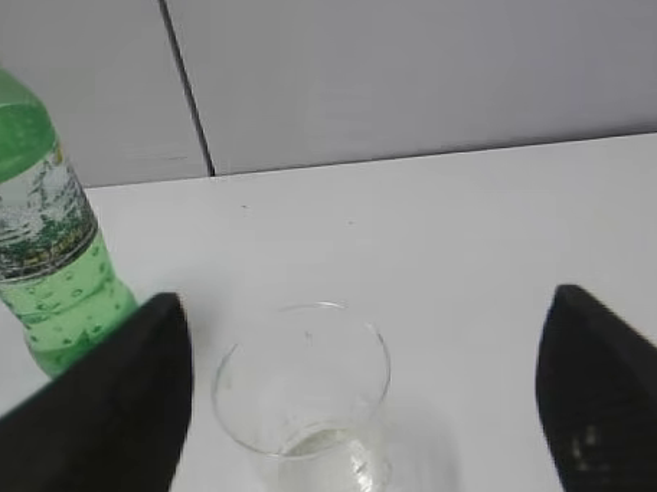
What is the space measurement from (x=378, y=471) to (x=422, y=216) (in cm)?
19.7

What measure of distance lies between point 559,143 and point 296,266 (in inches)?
8.74

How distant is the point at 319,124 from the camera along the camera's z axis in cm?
51.0

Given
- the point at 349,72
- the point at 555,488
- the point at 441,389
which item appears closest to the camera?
the point at 555,488

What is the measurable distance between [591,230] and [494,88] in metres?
0.12

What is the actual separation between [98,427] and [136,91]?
1.446 ft

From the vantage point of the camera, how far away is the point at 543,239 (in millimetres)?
448

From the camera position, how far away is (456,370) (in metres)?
0.39

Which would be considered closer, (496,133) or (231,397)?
(231,397)

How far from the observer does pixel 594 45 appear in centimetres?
46.3

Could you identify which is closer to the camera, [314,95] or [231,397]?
[231,397]

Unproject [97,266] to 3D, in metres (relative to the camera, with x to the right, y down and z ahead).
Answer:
(-0.118, 0.010, 0.375)

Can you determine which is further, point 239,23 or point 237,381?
point 239,23

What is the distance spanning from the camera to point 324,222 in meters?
0.49

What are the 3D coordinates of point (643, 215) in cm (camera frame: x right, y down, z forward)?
(20.5, -2.0, 45.1)

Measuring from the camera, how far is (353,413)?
380 mm

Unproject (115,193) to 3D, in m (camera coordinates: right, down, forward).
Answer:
(-0.158, -0.040, 0.541)

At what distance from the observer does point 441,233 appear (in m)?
0.46

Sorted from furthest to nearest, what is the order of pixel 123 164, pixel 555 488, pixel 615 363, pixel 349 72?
pixel 123 164, pixel 349 72, pixel 555 488, pixel 615 363

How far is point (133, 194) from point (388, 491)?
0.30m

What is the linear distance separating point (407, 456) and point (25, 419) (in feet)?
0.98

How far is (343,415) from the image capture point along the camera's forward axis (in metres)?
0.38

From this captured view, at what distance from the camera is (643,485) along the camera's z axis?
87 millimetres
